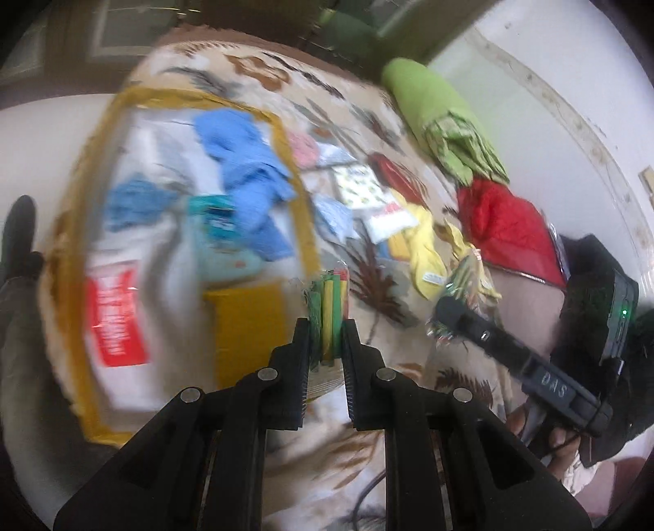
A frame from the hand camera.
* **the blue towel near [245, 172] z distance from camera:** 18.4 cm
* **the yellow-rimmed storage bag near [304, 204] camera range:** 22.0 cm
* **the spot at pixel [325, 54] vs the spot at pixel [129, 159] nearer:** The spot at pixel [129, 159]
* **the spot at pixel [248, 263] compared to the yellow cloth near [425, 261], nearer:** The spot at pixel [248, 263]
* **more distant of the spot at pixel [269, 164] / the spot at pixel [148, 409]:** The spot at pixel [269, 164]
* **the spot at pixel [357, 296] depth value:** 27.0 cm
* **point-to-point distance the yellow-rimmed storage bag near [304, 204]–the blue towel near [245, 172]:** 6.1 cm
